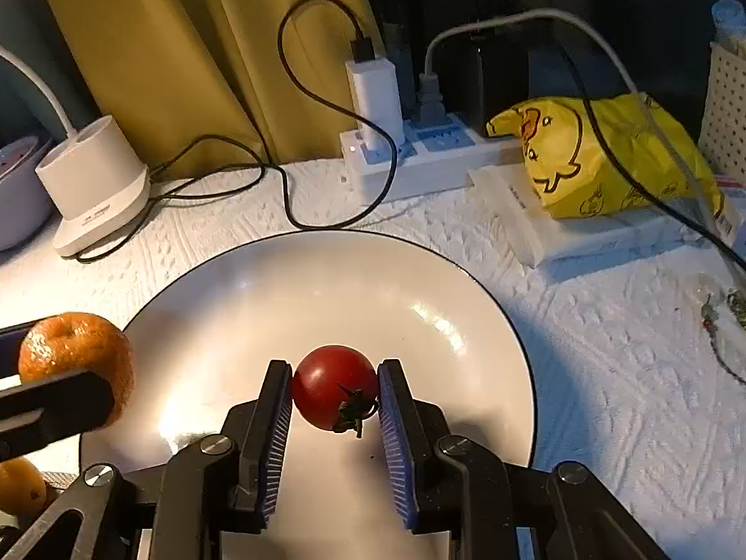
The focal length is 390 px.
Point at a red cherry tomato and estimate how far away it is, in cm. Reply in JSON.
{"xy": [332, 385], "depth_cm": 11.0}
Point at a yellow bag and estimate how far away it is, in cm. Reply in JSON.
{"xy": [595, 174], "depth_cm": 15.5}
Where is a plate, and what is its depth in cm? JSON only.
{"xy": [274, 310], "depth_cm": 19.1}
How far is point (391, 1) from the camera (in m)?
0.282
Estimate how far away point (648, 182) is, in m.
0.150
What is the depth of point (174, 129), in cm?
31.6
